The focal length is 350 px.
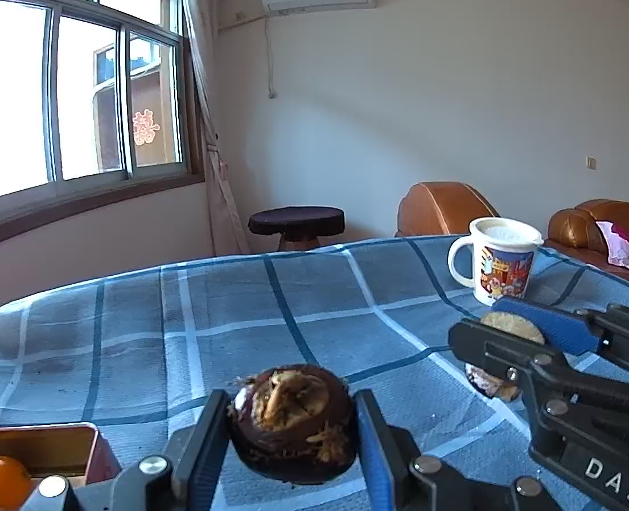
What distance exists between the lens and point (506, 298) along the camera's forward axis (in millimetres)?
156

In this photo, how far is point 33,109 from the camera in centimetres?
99.3

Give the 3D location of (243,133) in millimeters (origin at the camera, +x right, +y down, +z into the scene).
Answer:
(-518, -935, 2490)

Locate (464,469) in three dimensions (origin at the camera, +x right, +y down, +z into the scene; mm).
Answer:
(98, 128, 173)

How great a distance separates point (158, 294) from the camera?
36.5 centimetres

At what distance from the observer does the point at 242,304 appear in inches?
14.55

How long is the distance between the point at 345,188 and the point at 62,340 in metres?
2.324

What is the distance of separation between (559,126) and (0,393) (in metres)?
3.085

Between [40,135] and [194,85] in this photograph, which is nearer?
[40,135]

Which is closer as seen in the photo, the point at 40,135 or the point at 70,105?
the point at 40,135

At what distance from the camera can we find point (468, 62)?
2072 mm

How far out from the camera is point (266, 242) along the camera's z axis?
2.488 m

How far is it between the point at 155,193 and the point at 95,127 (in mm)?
524

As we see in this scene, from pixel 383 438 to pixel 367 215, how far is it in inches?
97.96

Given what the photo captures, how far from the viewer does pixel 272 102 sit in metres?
2.396

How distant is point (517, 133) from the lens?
7.048ft

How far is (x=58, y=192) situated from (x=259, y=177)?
158.5 cm

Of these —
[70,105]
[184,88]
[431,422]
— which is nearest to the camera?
[431,422]

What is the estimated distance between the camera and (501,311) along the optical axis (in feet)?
0.510

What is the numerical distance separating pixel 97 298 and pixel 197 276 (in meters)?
0.125

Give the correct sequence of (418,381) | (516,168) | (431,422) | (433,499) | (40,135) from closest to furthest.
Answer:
(433,499) < (431,422) < (418,381) < (40,135) < (516,168)

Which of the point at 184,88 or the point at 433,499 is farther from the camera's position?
the point at 184,88

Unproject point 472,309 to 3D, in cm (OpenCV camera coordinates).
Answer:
(19.9, 6.1, 40.1)
